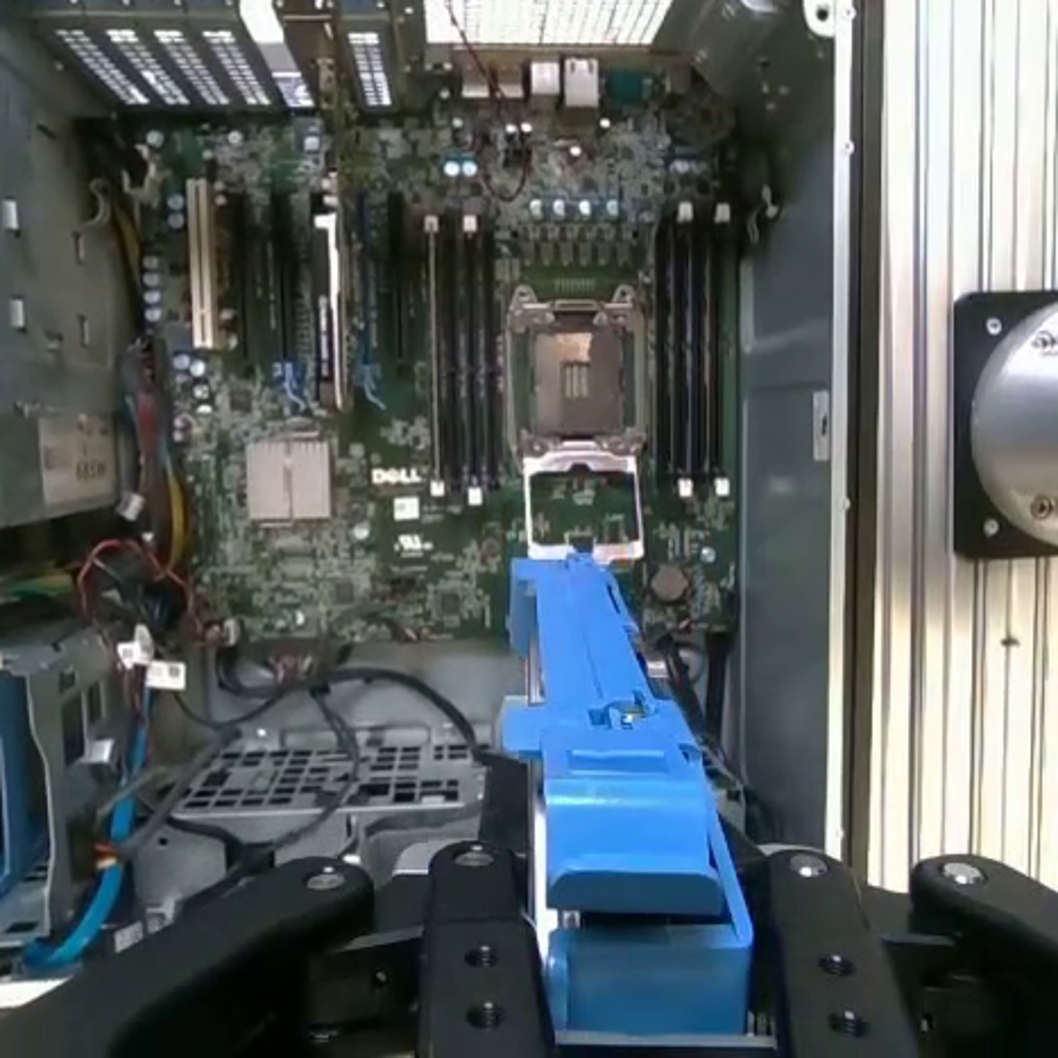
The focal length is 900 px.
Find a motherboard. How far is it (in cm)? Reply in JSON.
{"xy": [454, 379], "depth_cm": 49.4}
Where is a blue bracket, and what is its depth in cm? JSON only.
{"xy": [599, 812], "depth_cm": 11.0}
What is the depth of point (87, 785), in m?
0.41
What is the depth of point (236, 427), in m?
0.49
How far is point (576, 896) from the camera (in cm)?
10.2
